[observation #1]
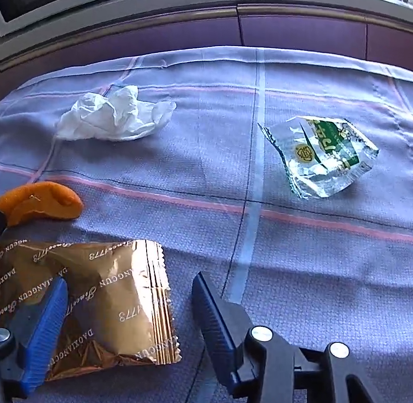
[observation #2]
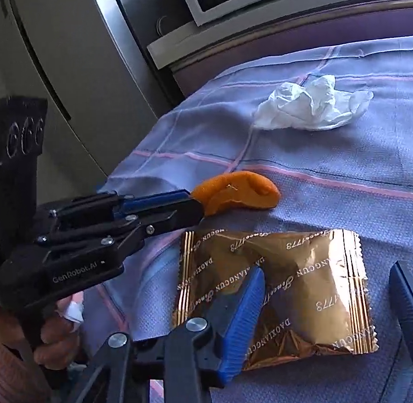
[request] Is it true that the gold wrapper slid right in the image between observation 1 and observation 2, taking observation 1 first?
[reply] yes
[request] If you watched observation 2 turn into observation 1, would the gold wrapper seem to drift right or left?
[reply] left
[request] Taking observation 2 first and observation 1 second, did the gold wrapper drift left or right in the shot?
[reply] left
